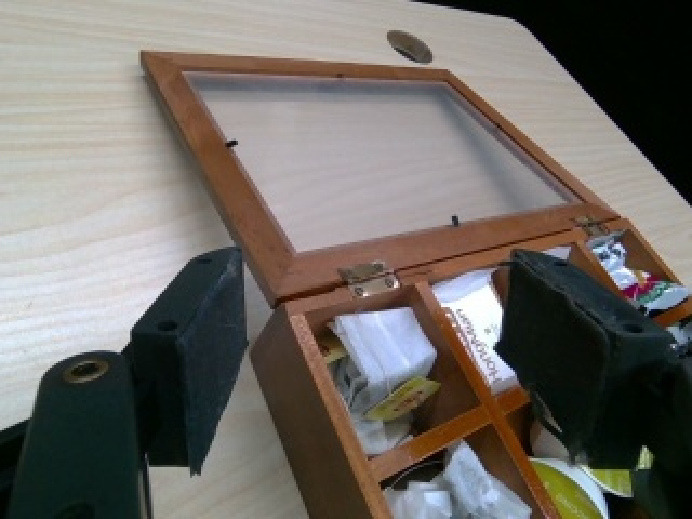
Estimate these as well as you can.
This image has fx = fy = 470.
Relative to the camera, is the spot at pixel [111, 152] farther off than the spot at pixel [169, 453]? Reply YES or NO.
YES
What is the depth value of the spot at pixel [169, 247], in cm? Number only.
22.5
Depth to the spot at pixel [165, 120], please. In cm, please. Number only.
27.0
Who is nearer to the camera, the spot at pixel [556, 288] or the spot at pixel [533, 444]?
spot at pixel [556, 288]
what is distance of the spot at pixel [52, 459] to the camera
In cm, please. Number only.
5.1
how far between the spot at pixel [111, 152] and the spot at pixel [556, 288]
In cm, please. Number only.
23.3
